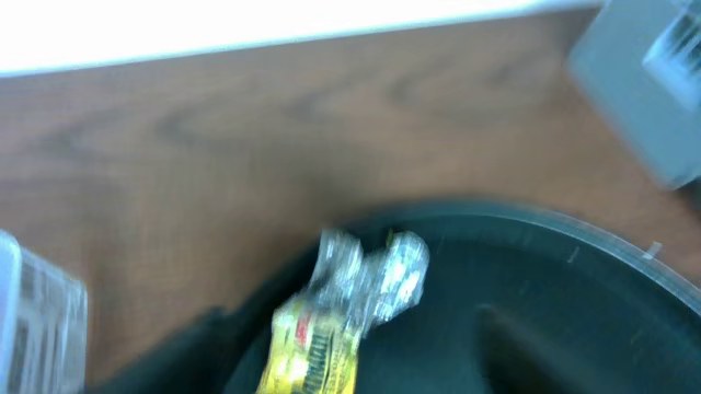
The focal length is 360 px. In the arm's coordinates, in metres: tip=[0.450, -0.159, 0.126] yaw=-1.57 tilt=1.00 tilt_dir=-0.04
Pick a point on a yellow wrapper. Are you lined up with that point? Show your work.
Yellow wrapper: at (312, 359)
Spot straight below the gripper: (336, 366)
Error right in the image ≈ -0.013 m
Error up in the image ≈ 0.003 m
Image right, in the arm's axes = (cos(yaw), sin(yaw)) = (cos(-1.57), sin(-1.57)) = (0.001, -1.000)
Image up, in the arm's axes = (-sin(yaw), cos(yaw)) = (1.000, 0.001)
Move = error right × image right + error up × image up = -0.013 × (0.001, -1.000) + 0.003 × (1.000, 0.001) = (0.003, 0.013) m
Target = tip + move = (0.450, -0.159) + (0.003, 0.013) = (0.453, -0.146) m
Length of the move = √(0.003² + 0.013²) = 0.013 m
Lined up (within 0.02 m)? 0.013 < 0.02, so yes
